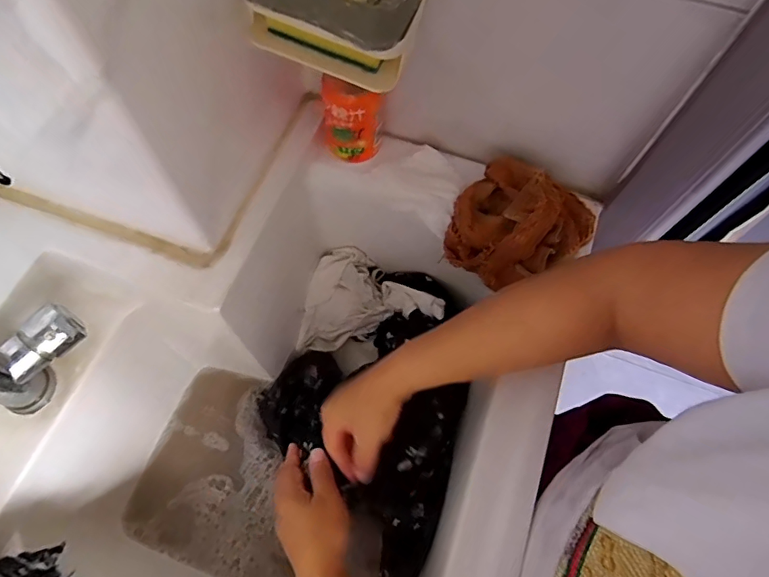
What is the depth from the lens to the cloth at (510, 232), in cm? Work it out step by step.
Opposite edges: (545, 171), (455, 266)
Physical size across the line of sight ≈ 13.8 cm
Apparent size = √((545 - 455)² + (266 - 171)²) = 131 px
Focal length ≈ 480 px
Distance = focal length × physical size / apparent size = 480 × 13.8 / 131 = 50.6 cm
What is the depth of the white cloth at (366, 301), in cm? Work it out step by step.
Opposite edges: (295, 348), (445, 303)
Physical size across the line of sight ≈ 20.7 cm
Apparent size = √((445 - 295)² + (348 - 303)²) = 157 px
Distance = focal length × physical size / apparent size = 480 × 20.7 / 157 = 63.3 cm
